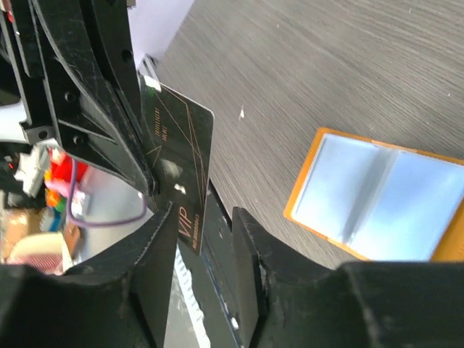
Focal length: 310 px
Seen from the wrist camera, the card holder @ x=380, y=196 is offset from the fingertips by 15 cm to the right.
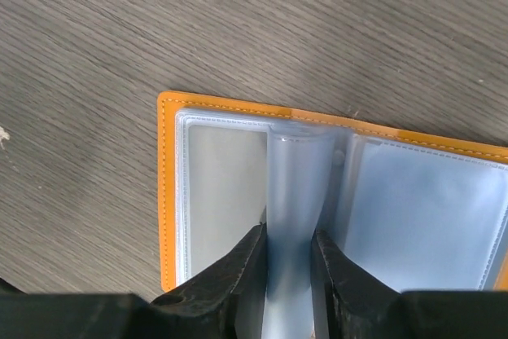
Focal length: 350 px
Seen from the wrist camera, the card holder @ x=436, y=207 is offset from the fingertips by 6 cm to the right.
